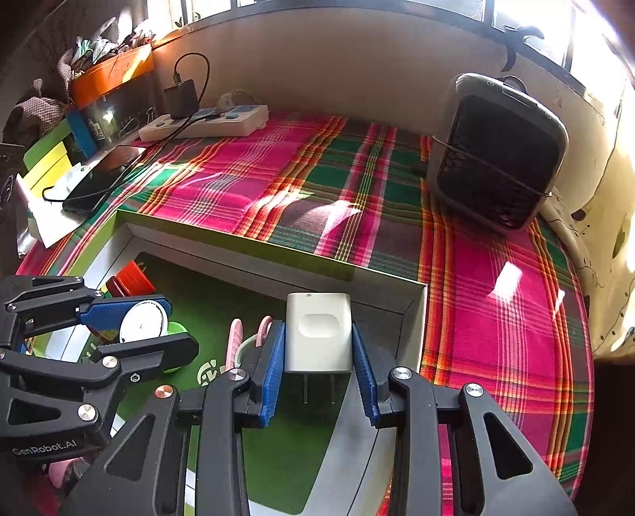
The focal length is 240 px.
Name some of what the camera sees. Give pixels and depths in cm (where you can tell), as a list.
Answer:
- black charger (181,99): 28.6 cm
- white plug adapter (318,332): 11.3 cm
- grey fan heater (500,151): 13.4 cm
- phone (105,175)

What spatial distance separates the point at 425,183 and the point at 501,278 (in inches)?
5.00

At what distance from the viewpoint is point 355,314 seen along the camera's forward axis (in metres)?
0.140

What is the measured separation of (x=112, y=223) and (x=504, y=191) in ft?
1.093

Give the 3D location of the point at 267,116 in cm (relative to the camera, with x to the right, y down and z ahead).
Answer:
(-7.5, -23.4, 32.6)

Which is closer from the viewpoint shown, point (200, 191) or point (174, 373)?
point (174, 373)

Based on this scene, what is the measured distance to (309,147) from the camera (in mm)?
270

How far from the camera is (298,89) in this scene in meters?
0.330

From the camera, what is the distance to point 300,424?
10.6cm

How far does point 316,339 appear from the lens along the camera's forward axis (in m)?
0.111

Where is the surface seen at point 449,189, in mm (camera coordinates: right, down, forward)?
(119, -68, 185)

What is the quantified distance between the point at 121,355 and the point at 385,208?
21.4cm

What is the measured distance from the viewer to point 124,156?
270 millimetres

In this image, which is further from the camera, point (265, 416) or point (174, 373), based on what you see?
point (174, 373)

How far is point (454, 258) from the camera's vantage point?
6.72 inches

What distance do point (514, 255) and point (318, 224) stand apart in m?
0.188

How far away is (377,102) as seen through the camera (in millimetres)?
305

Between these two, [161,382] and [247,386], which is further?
[161,382]
